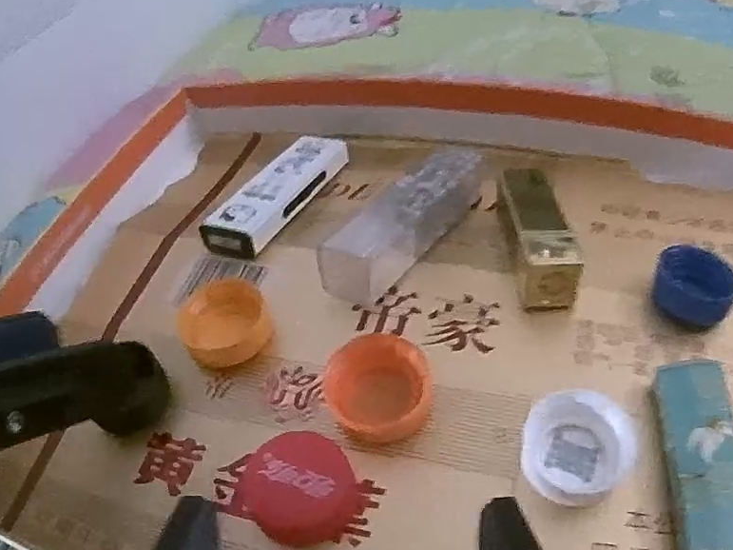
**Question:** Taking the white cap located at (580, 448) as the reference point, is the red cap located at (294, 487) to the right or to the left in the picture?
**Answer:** left

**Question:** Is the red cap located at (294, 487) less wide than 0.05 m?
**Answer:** yes

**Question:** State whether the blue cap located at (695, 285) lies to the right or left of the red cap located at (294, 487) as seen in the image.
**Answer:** right

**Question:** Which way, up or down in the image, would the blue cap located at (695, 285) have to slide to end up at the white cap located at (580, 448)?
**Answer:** down

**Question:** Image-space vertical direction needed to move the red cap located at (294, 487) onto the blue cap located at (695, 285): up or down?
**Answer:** up

